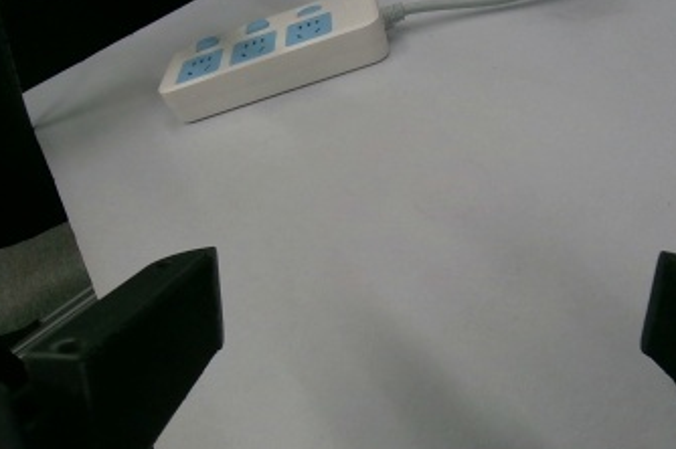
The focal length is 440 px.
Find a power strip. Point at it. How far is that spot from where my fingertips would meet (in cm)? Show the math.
Where the fingertips would meet: pixel (420, 253), depth: about 11.2 cm
Power strip: pixel (306, 43), depth: about 28.9 cm
Ahead = object depth - fingertip depth = 28.9 - 11.2 = 17.7 cm
Right of the fingertips: about -6.1 cm
Down from the fingertips: about -12.8 cm
Straight-line distance = sqrt(ahead^2 + right^2 + down^2) = sqrt(17.7^2 + (-6.1)^2 + (-12.8)^2) = 22.7 cm
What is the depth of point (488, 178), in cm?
21.0
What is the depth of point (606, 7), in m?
0.264
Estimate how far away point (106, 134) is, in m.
0.356
